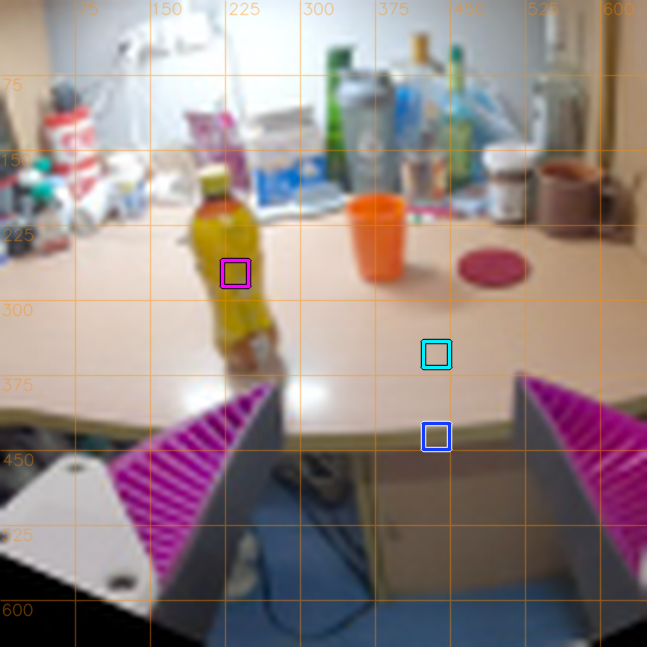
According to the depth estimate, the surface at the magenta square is 50.1 cm from the camera.
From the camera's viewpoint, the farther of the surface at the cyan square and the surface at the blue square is the surface at the cyan square.
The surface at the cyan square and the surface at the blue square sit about 10.6 cm from each other.
